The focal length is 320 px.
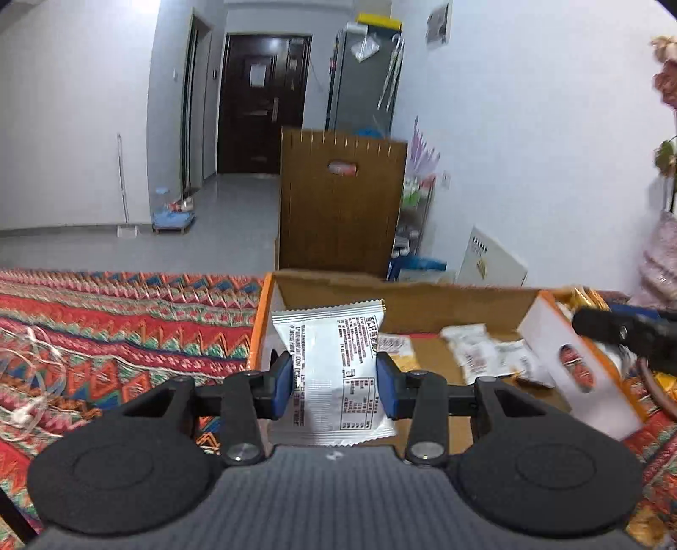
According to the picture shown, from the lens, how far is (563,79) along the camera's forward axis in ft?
2.220

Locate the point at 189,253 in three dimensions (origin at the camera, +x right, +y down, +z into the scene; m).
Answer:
(-1.012, -0.197, 2.013)

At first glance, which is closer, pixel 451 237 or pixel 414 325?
pixel 414 325

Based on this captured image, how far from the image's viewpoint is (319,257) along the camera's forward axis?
1007mm

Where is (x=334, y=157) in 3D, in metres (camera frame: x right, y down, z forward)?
(-0.006, -0.377, 0.905)

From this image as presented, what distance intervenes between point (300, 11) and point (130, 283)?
4.476m

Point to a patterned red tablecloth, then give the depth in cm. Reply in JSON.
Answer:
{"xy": [106, 322], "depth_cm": 29.3}

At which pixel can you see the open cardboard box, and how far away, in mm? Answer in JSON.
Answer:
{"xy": [406, 303], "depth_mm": 321}

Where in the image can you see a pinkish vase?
(660,262)

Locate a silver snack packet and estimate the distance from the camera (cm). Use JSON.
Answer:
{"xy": [332, 364], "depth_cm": 14.1}

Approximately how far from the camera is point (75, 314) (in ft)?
0.953

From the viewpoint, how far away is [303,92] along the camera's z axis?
3.714 meters

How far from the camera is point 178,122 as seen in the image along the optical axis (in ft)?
8.181

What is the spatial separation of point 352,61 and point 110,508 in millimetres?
2868

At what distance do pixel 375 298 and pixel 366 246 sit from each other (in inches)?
27.94

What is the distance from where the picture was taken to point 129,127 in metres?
1.797

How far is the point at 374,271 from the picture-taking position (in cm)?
105.5

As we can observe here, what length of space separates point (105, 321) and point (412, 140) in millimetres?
2194

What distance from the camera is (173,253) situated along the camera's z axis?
6.501 ft

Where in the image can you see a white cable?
[24, 413]

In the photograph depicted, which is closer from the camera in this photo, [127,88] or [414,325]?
[414,325]

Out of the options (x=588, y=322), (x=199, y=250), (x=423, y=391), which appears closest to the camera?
(x=423, y=391)
